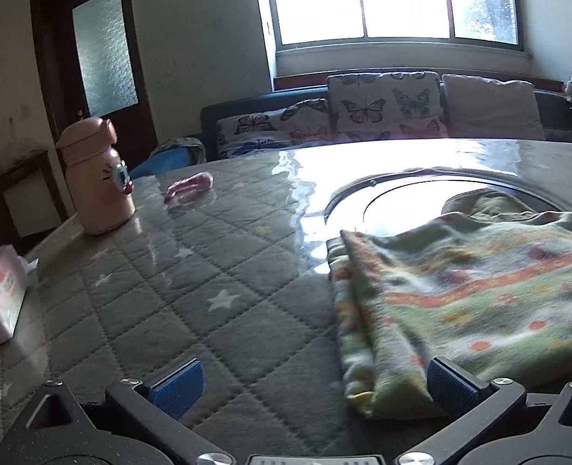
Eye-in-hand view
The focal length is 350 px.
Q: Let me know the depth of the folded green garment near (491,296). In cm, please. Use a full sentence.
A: The distance between the lens and the folded green garment near (491,296) is 17.3 centimetres.
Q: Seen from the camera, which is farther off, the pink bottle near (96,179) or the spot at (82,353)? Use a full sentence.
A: Of the pair the pink bottle near (96,179) and the spot at (82,353), the one farther out is the pink bottle near (96,179).
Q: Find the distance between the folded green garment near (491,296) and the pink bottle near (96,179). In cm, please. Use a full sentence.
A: The folded green garment near (491,296) and the pink bottle near (96,179) are 44.2 centimetres apart.
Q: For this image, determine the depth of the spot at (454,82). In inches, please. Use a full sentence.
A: The spot at (454,82) lies at roughly 64.2 inches from the camera.
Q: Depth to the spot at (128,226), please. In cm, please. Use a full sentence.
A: The spot at (128,226) appears at a camera distance of 42.5 centimetres.
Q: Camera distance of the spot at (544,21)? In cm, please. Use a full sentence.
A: The spot at (544,21) lies at roughly 176.2 centimetres from the camera.
